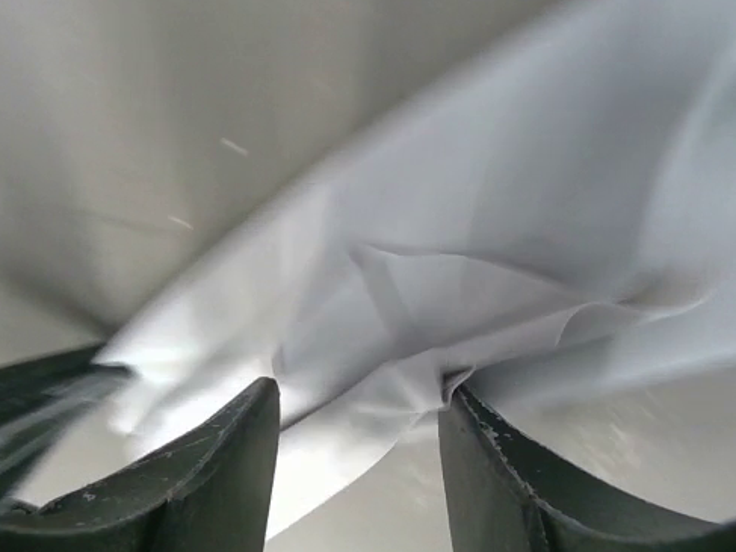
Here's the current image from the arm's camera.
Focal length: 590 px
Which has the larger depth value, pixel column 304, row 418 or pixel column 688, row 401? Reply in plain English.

Farther: pixel column 304, row 418

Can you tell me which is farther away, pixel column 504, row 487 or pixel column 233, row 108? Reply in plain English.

Pixel column 233, row 108.

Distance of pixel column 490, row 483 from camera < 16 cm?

Yes.

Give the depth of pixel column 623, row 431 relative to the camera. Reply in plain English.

13.9 cm or so.

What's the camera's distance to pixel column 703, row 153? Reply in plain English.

Close to 10.1 cm.

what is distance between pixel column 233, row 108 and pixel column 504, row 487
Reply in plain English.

Around 9.4 cm, point to point.

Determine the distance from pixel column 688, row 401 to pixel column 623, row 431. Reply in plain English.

My estimate is 1.7 cm.

